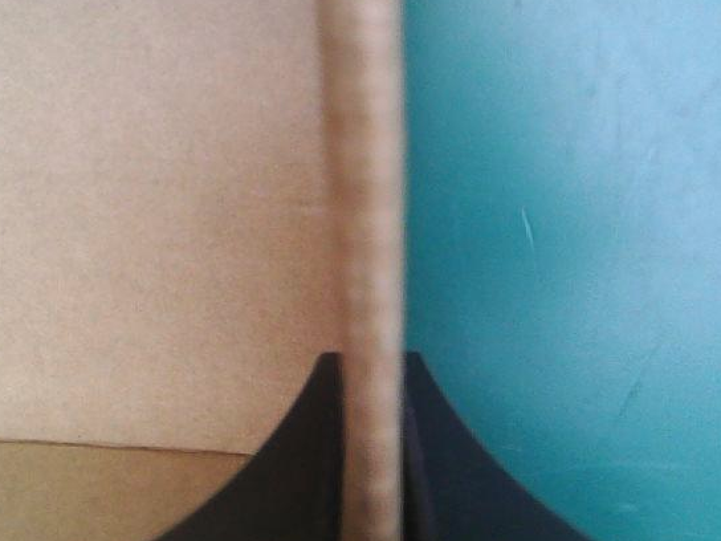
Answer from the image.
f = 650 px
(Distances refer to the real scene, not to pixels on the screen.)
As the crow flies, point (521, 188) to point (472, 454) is 9.8 centimeters.
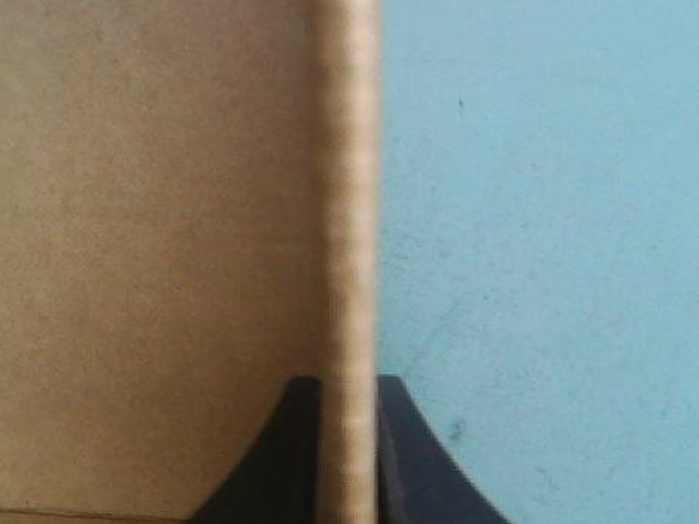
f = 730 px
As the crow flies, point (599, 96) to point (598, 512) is 18.5 centimeters.
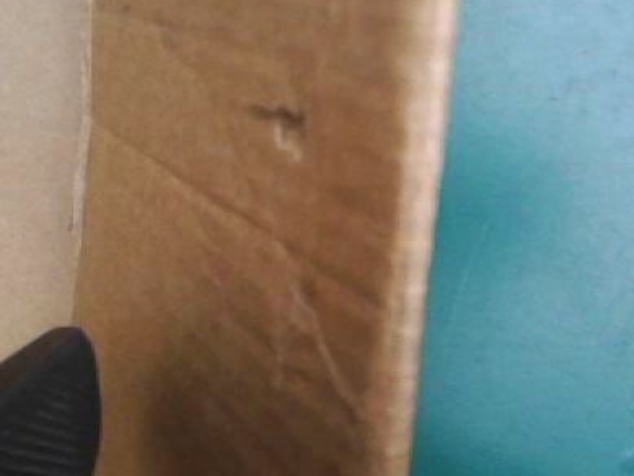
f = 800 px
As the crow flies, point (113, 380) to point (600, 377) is 11.0 centimeters.
